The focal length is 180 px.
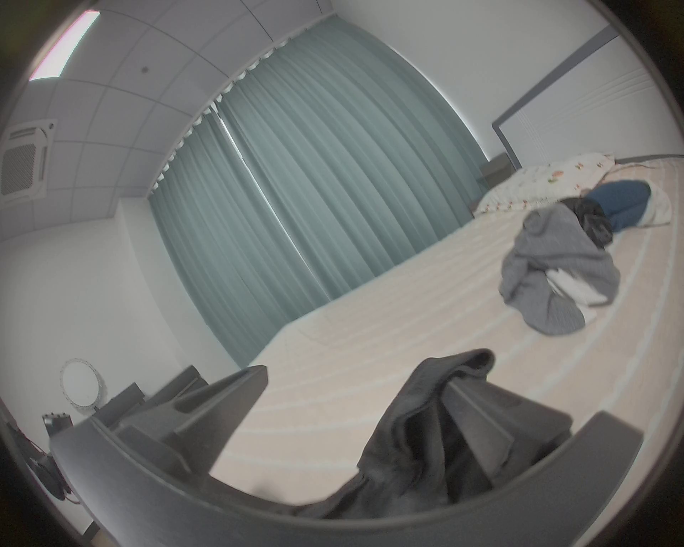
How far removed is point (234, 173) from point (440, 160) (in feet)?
5.86

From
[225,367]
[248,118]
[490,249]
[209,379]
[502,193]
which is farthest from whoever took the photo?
[225,367]

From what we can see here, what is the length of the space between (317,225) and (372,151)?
0.71m

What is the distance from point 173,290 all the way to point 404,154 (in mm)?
2783

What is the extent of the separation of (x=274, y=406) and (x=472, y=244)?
86.6cm

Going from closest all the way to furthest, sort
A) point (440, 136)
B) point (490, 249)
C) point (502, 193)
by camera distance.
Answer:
point (490, 249) < point (502, 193) < point (440, 136)

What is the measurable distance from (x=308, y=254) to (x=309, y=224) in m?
0.24

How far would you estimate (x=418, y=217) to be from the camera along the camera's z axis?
4.180 feet

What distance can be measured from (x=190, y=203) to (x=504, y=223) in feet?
8.67

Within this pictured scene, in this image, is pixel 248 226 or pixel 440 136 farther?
pixel 248 226

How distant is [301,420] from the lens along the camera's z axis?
1.030 feet

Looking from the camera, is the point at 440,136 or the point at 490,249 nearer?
the point at 490,249

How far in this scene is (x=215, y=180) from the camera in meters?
1.50

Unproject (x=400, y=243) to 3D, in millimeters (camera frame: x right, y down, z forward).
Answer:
(445, -234, 1343)

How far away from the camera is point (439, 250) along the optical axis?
848 millimetres

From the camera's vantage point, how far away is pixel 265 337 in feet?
5.92

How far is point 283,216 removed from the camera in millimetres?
1462

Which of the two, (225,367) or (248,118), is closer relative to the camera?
(248,118)

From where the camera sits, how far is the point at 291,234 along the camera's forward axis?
1485 millimetres

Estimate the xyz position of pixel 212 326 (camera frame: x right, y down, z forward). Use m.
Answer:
(-1.605, 0.650, 1.962)

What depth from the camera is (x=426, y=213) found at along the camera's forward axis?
4.119 feet

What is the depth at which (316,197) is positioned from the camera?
1376 millimetres

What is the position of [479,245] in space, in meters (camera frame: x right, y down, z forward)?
(0.509, -0.105, 0.575)
